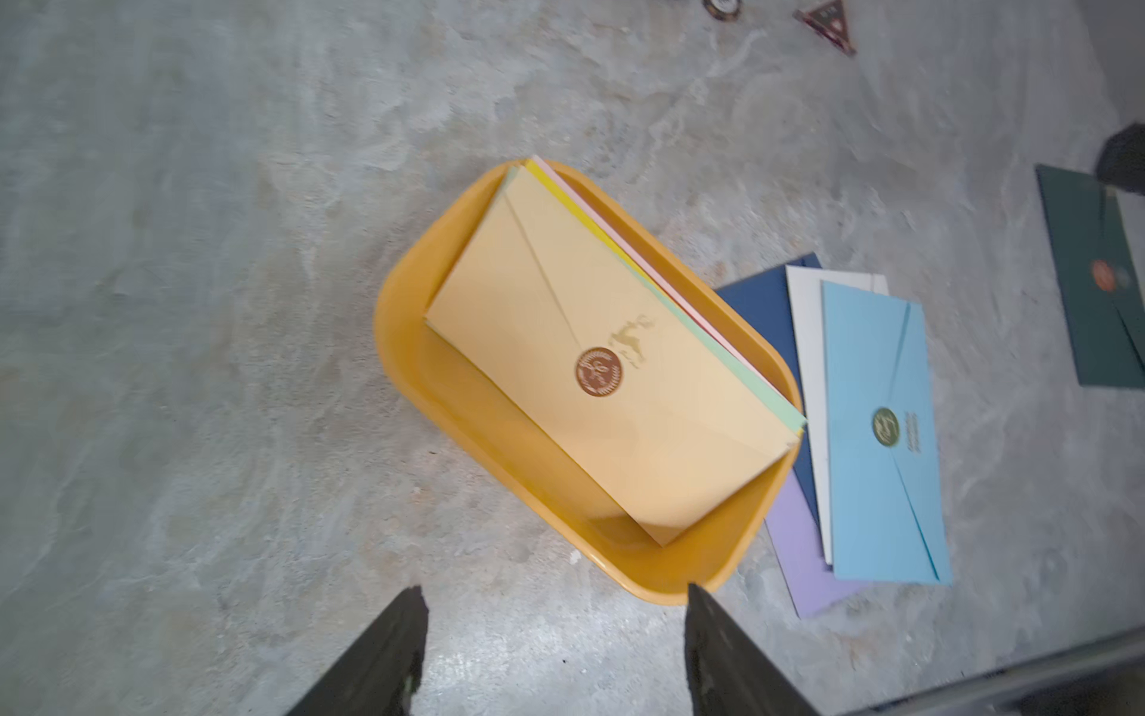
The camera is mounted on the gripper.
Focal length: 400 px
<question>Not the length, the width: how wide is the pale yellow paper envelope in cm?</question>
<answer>10.8 centimeters</answer>
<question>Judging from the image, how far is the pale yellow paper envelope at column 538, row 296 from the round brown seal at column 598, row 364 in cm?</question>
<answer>5.3 centimeters</answer>
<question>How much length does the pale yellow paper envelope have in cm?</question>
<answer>22.2 centimeters</answer>
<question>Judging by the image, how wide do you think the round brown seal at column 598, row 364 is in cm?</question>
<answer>2.9 centimeters</answer>
